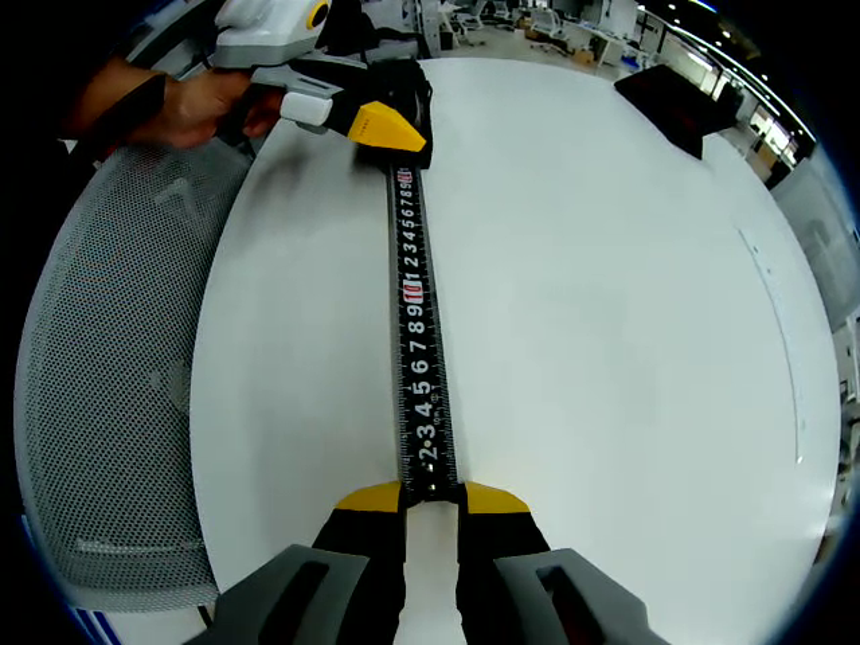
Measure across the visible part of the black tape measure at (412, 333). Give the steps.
Actual size ~ 2.1 cm
Opposite edges: (394, 336), (440, 331)
Apparent size = sqrt((440 - 394)**2 + (336 - 331)**2) = 46 px
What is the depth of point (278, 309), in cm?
16.1
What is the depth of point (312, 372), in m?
0.147
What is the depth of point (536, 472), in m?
0.125
